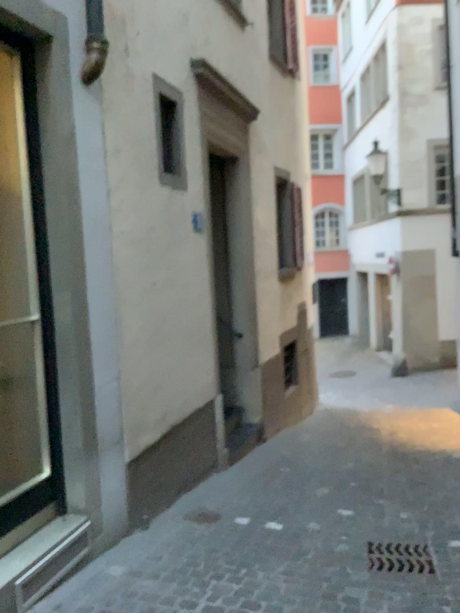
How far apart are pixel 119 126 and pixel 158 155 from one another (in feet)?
1.92

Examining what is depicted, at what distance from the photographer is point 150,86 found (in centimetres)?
391

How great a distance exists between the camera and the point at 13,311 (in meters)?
3.63

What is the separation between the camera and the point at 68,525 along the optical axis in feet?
10.0

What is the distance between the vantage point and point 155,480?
12.9ft

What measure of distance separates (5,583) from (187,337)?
7.51 feet

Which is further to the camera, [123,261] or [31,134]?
[123,261]

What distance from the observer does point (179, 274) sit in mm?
4348

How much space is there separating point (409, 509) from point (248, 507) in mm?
1161

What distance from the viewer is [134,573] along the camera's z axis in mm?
3014

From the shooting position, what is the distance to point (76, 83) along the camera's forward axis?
3.07 m

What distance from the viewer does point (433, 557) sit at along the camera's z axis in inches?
133

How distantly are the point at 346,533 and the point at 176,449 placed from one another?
1339 millimetres

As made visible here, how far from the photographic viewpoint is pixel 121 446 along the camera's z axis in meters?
3.42

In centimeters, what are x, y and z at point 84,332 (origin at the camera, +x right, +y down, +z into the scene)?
(-80, 14, 315)

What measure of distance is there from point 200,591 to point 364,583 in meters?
0.86

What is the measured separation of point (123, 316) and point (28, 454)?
963 mm

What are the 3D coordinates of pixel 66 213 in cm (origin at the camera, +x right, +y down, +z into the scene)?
(-88, -50, 302)

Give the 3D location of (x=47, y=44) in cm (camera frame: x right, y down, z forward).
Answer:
(-95, -137, 293)

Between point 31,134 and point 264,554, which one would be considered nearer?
point 31,134
